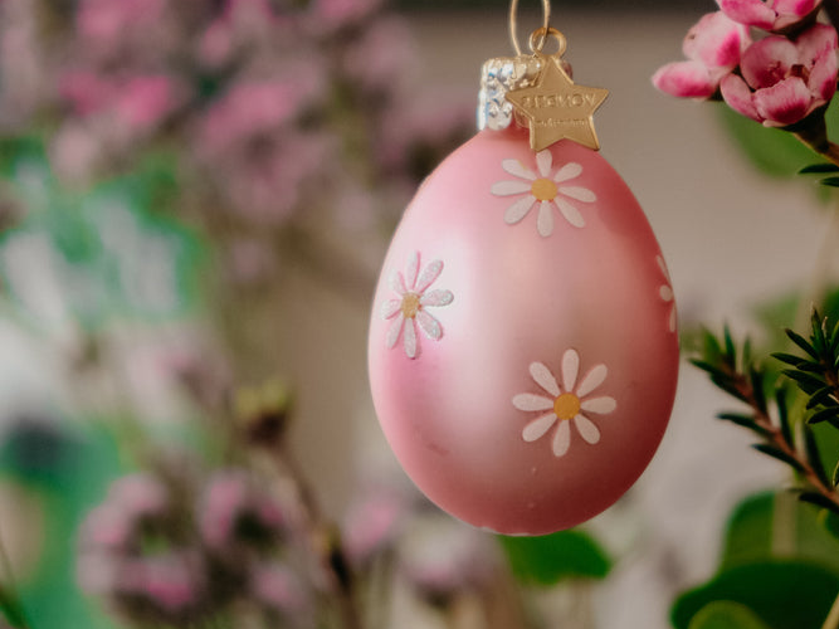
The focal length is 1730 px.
> How wide is the glass egg ornament located at column 522, row 318 from the gripper's point of view?
1. 4.6 centimetres
2. 8.2 centimetres
1
> Test: the gold star charm located at column 559, row 108 width greater than 3 centimetres?
1. No
2. Yes
1
> From the camera, how far is the gold star charm located at column 559, row 108?
1. 27.4 centimetres
2. 45.3 centimetres
1
> What size is the glass egg ornament located at column 522, row 318 along its longest edge?
1. 3.3 centimetres
2. 7.2 centimetres
2
> how far the gold star charm located at column 559, row 108 from the glass egg ornament located at column 522, row 318
1. 1.8 centimetres
2. 0.9 centimetres
3. 7.3 centimetres
4. 3.6 centimetres
4
